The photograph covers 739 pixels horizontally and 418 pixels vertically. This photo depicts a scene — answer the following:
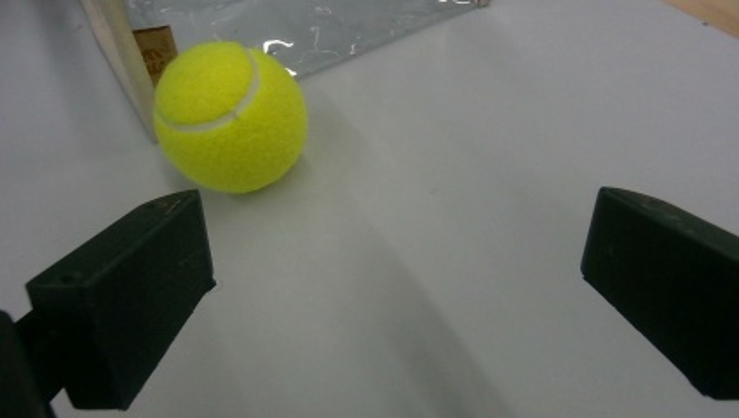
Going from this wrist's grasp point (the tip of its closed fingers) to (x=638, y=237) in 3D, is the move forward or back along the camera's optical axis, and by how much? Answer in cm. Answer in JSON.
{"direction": "back", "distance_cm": 3.8}

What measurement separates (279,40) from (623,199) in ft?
0.796

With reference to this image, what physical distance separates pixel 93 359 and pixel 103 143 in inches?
7.86

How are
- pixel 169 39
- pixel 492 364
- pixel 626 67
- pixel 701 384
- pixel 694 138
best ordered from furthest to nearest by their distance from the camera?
pixel 626 67
pixel 694 138
pixel 169 39
pixel 492 364
pixel 701 384

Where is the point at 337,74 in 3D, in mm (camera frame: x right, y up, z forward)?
(-20, 87, 243)

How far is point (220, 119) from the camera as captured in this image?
14.7 centimetres

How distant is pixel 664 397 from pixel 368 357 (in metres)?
0.115

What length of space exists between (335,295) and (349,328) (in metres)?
0.016

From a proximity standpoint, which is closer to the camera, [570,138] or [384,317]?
[384,317]

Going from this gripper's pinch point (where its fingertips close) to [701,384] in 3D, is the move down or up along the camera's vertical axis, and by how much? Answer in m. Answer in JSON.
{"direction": "down", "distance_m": 0.024}

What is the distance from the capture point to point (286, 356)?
0.508 ft

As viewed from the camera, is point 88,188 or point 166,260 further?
point 88,188

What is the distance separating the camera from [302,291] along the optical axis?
0.169m

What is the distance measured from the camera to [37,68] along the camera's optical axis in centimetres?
24.6

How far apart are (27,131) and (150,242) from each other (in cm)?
22.4

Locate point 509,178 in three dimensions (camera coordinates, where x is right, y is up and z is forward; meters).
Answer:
(0.074, 0.016, 0.200)

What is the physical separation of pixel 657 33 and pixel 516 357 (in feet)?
0.832

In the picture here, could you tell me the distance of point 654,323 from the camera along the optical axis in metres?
0.072

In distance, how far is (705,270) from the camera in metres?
0.064

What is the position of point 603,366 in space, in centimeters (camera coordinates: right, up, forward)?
(9.5, -6.4, 15.1)

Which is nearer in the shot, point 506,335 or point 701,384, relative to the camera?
point 701,384

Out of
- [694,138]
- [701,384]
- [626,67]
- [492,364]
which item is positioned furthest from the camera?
[626,67]

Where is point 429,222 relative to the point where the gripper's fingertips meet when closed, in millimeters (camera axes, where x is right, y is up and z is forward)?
(21, 0, 74)

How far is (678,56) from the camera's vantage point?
0.248 meters

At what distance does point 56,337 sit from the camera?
0.056 m

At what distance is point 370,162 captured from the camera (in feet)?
0.676

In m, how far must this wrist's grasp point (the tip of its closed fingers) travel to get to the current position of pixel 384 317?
0.065
